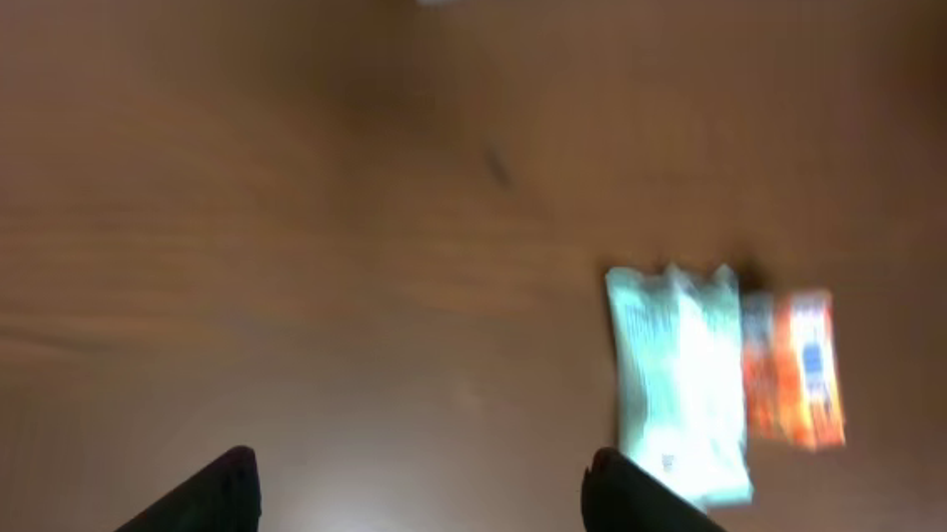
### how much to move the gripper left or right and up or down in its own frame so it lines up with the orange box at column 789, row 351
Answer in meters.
0.209 meters to the right, then 0.093 meters down

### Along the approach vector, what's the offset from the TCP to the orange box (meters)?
roughly 0.184 meters

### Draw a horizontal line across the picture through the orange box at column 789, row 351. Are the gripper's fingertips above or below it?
below

